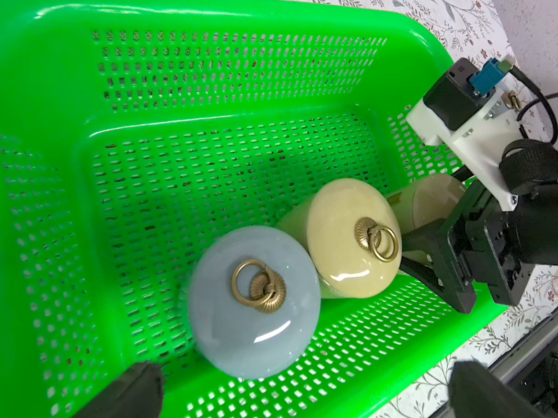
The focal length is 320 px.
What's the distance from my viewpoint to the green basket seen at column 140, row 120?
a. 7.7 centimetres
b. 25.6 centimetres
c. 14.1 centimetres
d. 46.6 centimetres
b. 25.6 centimetres
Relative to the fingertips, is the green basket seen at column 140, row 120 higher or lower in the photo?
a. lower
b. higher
b. higher
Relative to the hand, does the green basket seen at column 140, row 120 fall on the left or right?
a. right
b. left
b. left
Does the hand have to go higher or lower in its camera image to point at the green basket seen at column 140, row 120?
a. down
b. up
b. up
